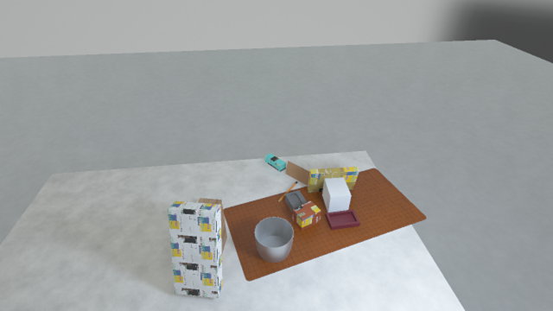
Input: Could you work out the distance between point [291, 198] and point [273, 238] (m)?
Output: 0.170 meters
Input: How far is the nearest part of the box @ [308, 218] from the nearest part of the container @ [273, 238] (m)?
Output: 0.057 meters
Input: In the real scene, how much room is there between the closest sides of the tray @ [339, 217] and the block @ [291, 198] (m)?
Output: 0.063 meters
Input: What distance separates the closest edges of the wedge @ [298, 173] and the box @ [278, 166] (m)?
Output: 0.021 meters
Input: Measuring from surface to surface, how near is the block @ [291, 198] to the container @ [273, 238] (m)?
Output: 0.099 meters
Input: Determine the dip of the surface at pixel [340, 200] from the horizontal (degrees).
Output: 89 deg
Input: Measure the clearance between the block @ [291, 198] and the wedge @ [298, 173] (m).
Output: 0.069 meters
